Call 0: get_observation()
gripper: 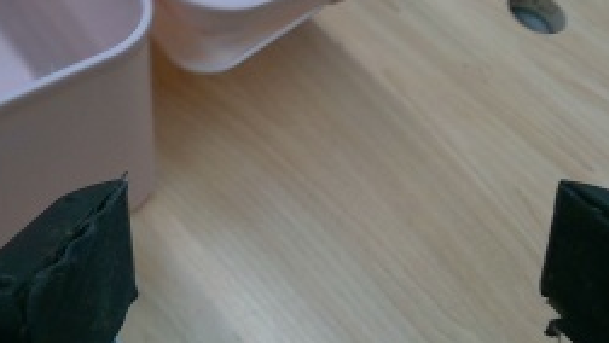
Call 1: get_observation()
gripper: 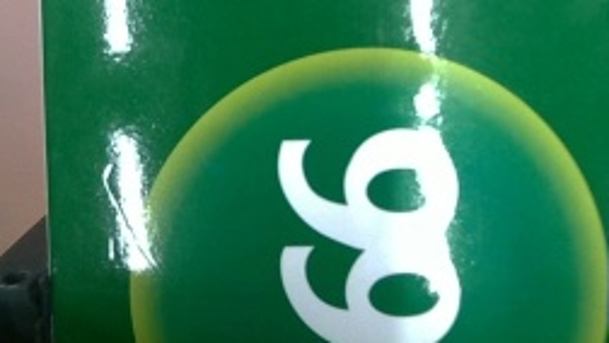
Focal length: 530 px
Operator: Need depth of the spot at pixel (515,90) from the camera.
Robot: approx. 0.062 m
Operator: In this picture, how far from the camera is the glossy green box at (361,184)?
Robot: approx. 0.062 m
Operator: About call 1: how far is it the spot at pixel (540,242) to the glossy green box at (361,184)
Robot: approx. 0.023 m
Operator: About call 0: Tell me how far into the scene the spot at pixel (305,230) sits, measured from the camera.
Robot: approx. 0.297 m
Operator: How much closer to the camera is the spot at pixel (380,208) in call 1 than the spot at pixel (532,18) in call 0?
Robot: 0.365 m
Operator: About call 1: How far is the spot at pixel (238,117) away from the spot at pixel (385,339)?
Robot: approx. 0.032 m
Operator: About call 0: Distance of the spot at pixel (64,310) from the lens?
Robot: approx. 0.071 m
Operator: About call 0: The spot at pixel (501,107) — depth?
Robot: approx. 0.370 m
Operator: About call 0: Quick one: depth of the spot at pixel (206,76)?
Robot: approx. 0.341 m
